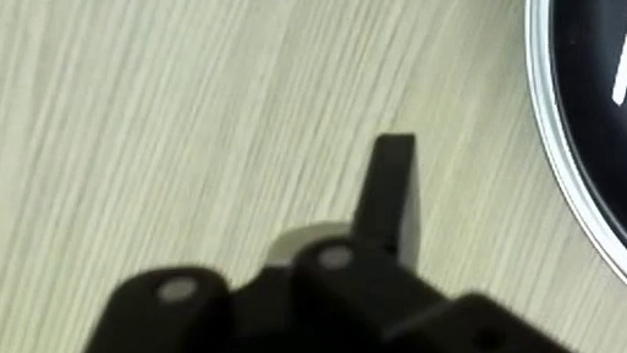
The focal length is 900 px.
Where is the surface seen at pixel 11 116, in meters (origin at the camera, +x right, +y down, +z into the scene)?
(-0.124, -0.027, 0.410)

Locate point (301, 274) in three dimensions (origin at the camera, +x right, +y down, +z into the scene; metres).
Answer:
(-0.001, 0.012, 0.117)

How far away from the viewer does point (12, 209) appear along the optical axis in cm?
42.5

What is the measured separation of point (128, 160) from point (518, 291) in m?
0.18

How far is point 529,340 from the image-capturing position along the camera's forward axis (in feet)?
0.30

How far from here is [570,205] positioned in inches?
11.57

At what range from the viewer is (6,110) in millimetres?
409

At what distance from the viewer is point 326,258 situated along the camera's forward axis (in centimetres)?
11.8

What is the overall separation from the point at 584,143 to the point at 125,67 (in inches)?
7.59

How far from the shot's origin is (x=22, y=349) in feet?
1.47

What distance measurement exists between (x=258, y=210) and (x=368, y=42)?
0.294 ft

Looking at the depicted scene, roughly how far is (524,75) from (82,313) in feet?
0.74

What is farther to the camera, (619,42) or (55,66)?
(55,66)

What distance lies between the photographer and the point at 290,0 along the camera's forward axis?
0.37 meters

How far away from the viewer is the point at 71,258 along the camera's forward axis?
42.8 cm

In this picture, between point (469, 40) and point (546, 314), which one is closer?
point (469, 40)

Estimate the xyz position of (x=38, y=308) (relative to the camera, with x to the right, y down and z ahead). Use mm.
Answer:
(-118, 57, 440)

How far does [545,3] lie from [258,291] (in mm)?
188

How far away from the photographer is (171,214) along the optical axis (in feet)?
1.34

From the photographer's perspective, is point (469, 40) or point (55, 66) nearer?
point (469, 40)

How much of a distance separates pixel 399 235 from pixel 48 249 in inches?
12.79
